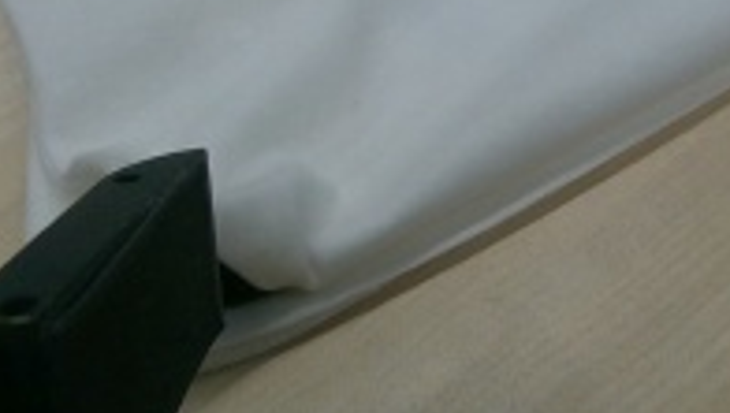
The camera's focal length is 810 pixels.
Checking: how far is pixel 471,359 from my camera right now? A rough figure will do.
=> 0.15 m
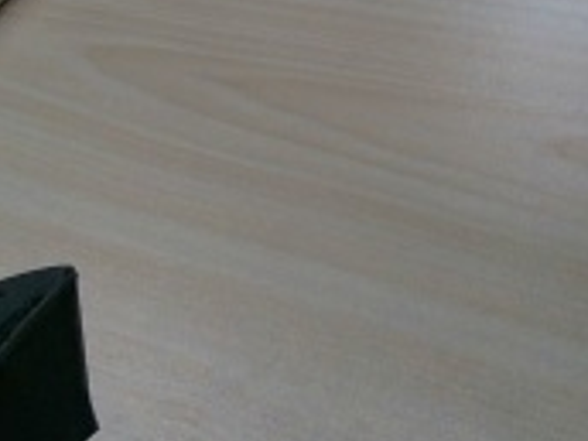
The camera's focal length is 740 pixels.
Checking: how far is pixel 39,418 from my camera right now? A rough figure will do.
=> 0.08 m
